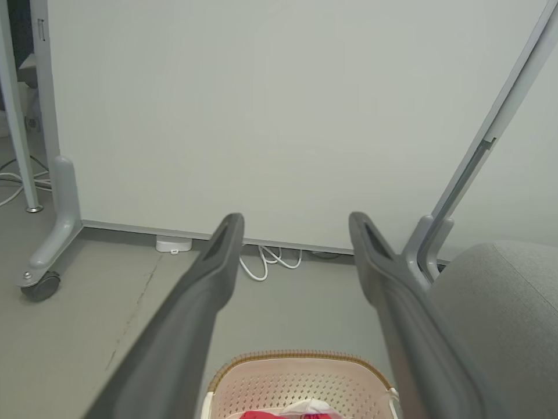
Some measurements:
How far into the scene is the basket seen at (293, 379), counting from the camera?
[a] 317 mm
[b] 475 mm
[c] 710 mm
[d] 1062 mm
b
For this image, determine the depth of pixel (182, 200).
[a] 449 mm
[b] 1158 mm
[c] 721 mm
c
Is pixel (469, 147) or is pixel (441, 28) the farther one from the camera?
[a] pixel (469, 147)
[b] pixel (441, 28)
a
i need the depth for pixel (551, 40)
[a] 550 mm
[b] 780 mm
a
